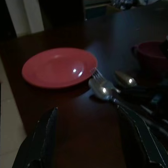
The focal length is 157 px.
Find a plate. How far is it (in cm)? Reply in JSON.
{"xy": [59, 68], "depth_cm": 45.9}
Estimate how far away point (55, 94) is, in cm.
36.9
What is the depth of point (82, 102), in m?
0.34
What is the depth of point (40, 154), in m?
0.07
